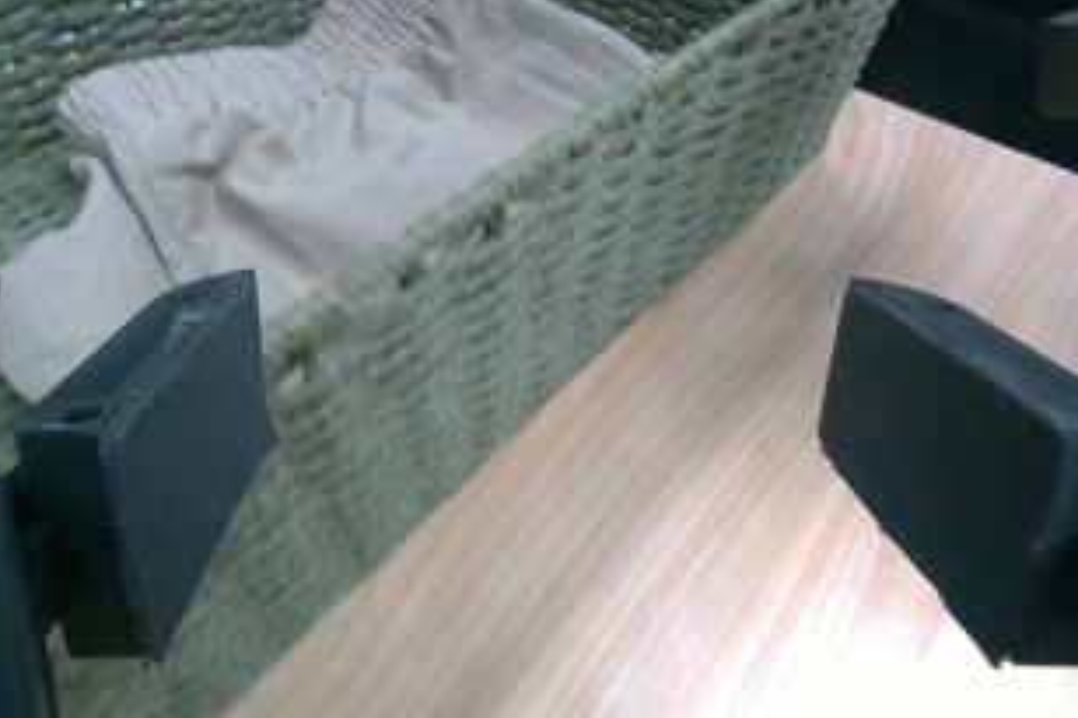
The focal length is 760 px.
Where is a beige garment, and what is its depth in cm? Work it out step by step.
Location: (281, 148)
Edges: (0, 282), (561, 11)
Size in the image = √((561 − 0)² + (282 − 11)²) = 623 px
True size ≈ 25.0 cm
Distance = focal length × true size ÷ size in the image = 760 × 25.0 ÷ 623 = 30.5 cm
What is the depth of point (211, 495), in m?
0.08
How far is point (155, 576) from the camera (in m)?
0.07
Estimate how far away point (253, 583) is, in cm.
17.3
